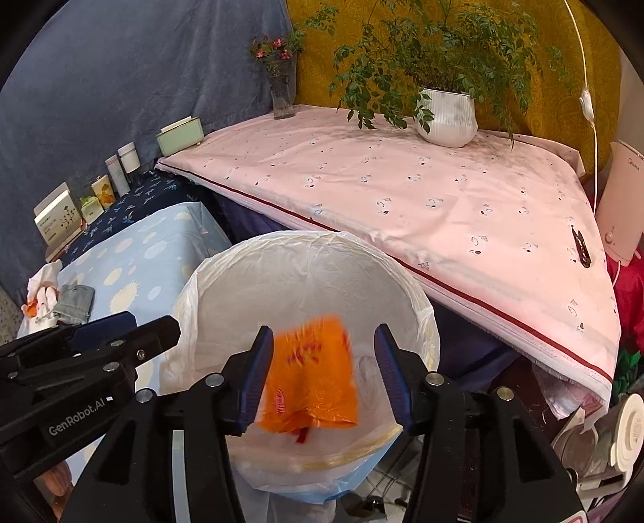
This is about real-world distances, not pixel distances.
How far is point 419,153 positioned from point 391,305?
0.351 meters

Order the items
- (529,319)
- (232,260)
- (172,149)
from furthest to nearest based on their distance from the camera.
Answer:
1. (172,149)
2. (232,260)
3. (529,319)

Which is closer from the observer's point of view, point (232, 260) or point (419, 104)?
point (232, 260)

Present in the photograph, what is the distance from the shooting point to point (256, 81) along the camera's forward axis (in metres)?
0.914

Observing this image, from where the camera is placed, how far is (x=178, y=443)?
0.148m

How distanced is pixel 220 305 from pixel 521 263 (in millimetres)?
341

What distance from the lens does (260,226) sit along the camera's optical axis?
76.3cm

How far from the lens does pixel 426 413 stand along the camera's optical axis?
0.214 ft

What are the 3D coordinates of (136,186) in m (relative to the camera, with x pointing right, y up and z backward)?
(-0.836, 0.378, -0.832)

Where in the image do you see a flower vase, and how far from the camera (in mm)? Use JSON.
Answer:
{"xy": [282, 97], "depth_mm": 891}

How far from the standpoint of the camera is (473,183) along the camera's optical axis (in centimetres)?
33.8

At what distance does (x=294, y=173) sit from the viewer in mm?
396

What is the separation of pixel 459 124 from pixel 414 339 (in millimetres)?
489

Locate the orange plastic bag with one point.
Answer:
(318, 382)

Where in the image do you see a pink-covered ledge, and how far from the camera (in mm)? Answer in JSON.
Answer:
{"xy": [403, 189], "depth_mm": 332}

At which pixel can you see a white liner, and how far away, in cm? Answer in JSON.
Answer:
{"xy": [306, 239], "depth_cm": 29.3}

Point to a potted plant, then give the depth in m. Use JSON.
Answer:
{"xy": [447, 117], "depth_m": 0.417}

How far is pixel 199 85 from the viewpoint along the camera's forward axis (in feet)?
2.524

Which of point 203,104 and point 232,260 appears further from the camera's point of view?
point 203,104

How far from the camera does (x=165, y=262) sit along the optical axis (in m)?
0.329

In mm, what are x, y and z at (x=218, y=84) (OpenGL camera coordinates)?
(-481, 849, -821)

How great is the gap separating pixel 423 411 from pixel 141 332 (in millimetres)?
129
